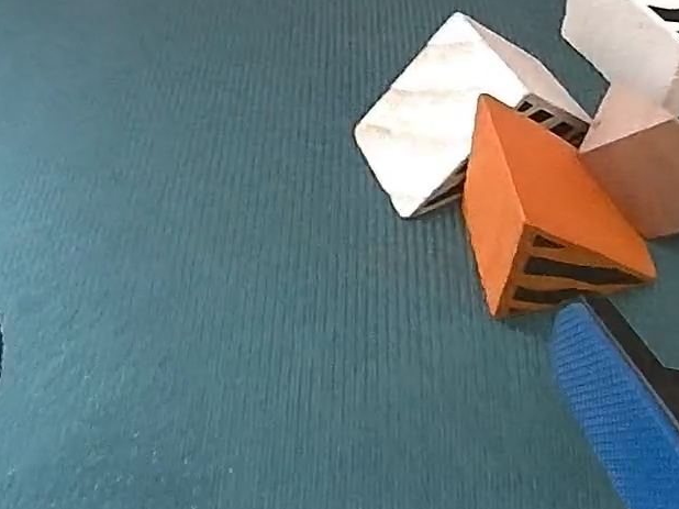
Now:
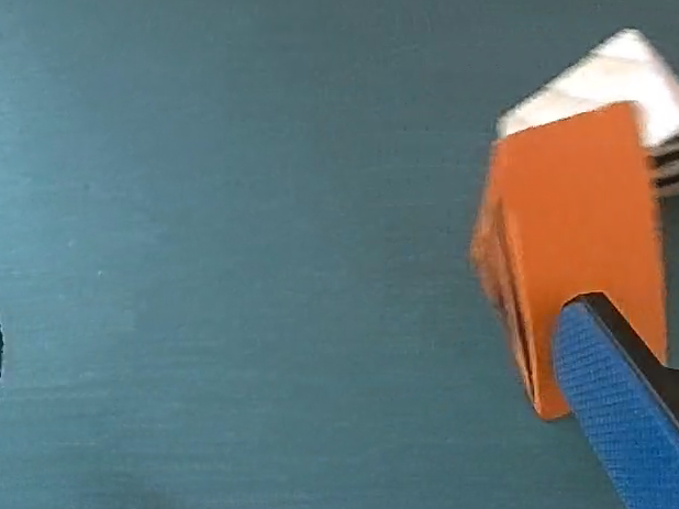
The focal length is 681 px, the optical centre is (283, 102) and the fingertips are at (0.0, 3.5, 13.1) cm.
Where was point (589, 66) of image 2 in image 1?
[425, 57]
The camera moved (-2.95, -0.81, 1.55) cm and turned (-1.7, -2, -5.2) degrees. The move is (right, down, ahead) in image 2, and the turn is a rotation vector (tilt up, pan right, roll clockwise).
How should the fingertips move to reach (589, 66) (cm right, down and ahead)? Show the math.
Same point in image 1: (425, 57)
Lens distortion: too large to triangulate
Depth ≈ 14.4 cm
Right of the camera ≈ 7.0 cm
Down from the camera ≈ -0.8 cm
From the fingertips = (right, down, depth) − fingertips = (7.0, -0.8, 14.4) − (0.0, 3.5, 13.1) = (7.0, -4.3, 1.3) cm
Would closing now pinch that exact spot? no
